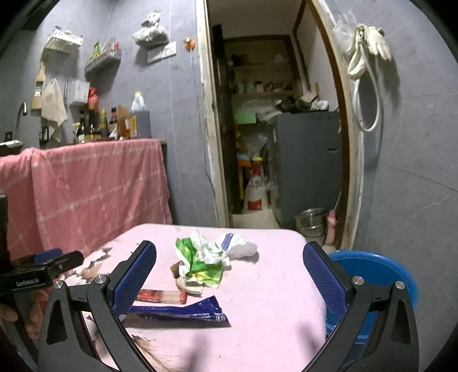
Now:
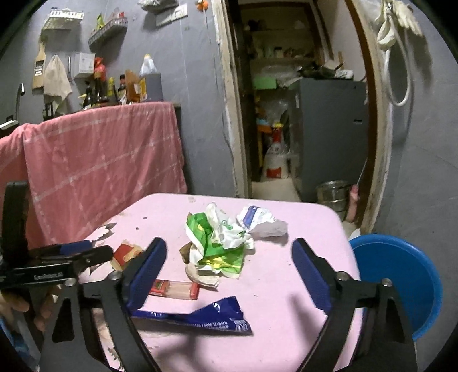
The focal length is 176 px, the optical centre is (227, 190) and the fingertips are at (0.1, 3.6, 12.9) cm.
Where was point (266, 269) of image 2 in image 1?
[241, 281]
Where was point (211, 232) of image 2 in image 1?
[195, 253]
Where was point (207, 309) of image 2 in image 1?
[192, 306]
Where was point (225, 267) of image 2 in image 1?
[207, 279]
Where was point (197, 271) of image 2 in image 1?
[185, 282]
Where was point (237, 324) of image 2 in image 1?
[216, 315]
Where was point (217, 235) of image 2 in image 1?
[200, 255]
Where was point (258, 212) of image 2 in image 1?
[233, 238]
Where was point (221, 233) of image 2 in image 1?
[203, 253]
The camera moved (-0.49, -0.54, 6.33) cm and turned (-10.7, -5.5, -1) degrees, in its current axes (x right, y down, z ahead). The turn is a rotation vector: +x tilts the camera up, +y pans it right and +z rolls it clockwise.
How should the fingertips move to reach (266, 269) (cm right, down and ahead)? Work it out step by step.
In image 1: (241, 281)
Lens distortion: too large to triangulate
Depth: about 19.0 cm
Right of the camera: about 4.7 cm
Down from the camera: about 9.4 cm
From the fingertips = (right, down, depth) - fingertips = (4.7, 9.4, 19.0) - (0.1, 3.6, 12.9) = (4.6, 5.8, 6.1) cm
Between the fingers? no
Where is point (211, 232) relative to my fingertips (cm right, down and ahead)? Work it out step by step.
In image 1: (195, 253)
Lens distortion: too large to triangulate
Depth: about 20.5 cm
Right of the camera = (x - centre x) * depth / focal length = (211 - 227) * 20.5 / 176 = -1.9 cm
Down from the camera = (y - centre y) * depth / focal length = (232 - 190) * 20.5 / 176 = 4.9 cm
From the fingertips = (right, down, depth) - fingertips = (-1.9, 4.9, 20.5) - (0.1, 3.6, 12.9) = (-2.0, 1.3, 7.6) cm
Between the fingers? no
